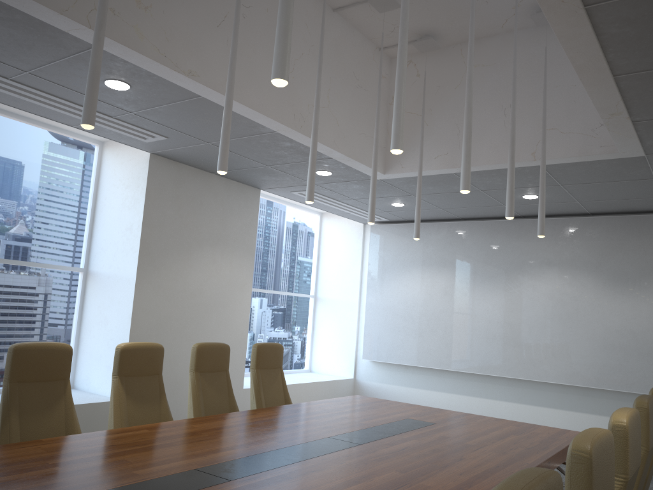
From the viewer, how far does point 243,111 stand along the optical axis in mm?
5113

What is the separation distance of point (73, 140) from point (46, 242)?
132 centimetres

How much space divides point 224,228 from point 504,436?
15.5 feet

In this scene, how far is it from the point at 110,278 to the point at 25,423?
3.36 m

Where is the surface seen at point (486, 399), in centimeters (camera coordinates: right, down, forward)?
(255, 247, 905)

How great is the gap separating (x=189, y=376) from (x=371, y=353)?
5575 millimetres

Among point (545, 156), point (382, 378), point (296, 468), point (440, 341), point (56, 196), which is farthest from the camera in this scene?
point (382, 378)

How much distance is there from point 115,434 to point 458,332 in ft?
22.0

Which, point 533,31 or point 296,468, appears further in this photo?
point 533,31

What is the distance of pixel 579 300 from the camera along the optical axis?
8.27 m

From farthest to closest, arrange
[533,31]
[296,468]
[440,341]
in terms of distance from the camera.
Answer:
1. [440,341]
2. [533,31]
3. [296,468]

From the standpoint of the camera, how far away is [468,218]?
374 inches

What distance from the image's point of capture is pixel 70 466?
2.81 m

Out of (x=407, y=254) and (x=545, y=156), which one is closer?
(x=545, y=156)

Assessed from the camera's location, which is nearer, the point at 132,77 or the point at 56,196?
the point at 132,77

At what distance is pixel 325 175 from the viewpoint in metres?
7.29

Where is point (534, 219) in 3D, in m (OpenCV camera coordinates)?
(3.24, -0.39, 8.81)

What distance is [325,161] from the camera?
21.7 feet

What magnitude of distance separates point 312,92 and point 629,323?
551cm

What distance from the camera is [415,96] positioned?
6879 millimetres

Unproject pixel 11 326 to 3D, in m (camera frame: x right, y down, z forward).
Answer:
(-3.59, 0.93, 6.45)

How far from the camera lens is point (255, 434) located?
3814 millimetres

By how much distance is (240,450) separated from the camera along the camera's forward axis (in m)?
3.37
